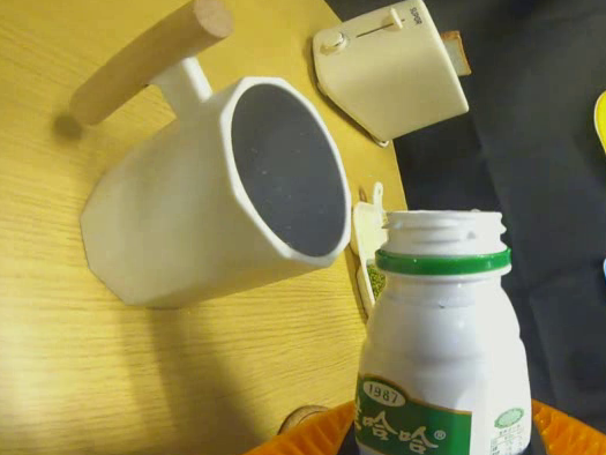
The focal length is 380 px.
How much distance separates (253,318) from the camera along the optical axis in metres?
0.20

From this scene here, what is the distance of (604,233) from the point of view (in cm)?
52.2

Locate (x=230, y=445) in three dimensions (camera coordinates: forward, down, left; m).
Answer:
(0.141, 0.105, 0.042)

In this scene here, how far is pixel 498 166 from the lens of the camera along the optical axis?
635 mm

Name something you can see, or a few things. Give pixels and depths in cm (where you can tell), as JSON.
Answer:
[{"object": "juice bottle", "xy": [442, 380], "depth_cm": 7.8}, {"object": "wooden table", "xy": [47, 345]}]

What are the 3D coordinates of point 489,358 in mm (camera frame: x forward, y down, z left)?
(77, 36, -43)

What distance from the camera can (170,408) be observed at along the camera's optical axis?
0.13 meters

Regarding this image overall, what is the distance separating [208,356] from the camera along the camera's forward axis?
0.526 ft

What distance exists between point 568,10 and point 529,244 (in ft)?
2.19

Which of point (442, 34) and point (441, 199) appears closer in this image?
point (442, 34)

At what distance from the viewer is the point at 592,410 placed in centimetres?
48.0

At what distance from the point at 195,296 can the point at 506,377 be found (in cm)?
9.8

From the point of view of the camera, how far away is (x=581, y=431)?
0.08m

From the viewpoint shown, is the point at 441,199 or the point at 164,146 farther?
the point at 441,199

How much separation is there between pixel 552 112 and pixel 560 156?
111 mm

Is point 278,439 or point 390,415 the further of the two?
point 278,439

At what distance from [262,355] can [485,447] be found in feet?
0.44

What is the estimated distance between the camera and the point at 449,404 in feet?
0.25
